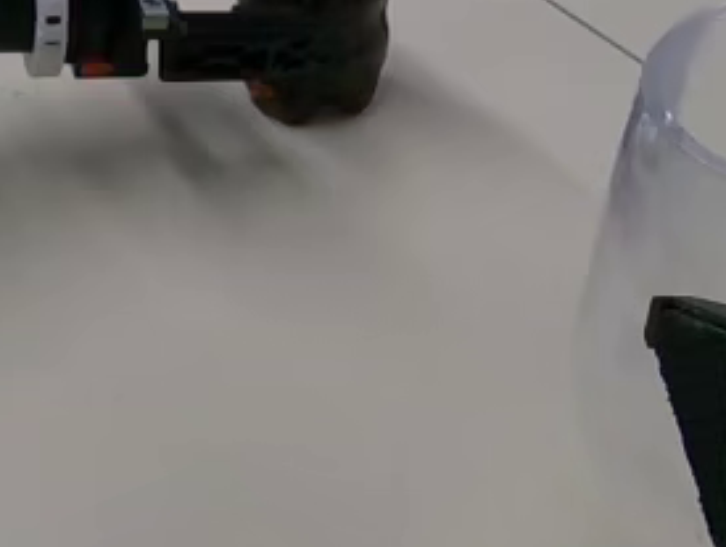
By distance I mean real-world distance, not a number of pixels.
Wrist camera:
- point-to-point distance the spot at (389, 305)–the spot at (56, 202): 0.140 m
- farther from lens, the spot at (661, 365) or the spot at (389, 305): the spot at (389, 305)
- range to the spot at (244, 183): 0.419 m
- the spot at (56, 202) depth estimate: 0.405 m
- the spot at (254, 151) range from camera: 0.435 m
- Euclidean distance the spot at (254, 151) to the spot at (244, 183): 0.022 m
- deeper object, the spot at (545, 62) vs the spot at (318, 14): the spot at (545, 62)
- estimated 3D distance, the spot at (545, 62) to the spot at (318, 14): 0.133 m
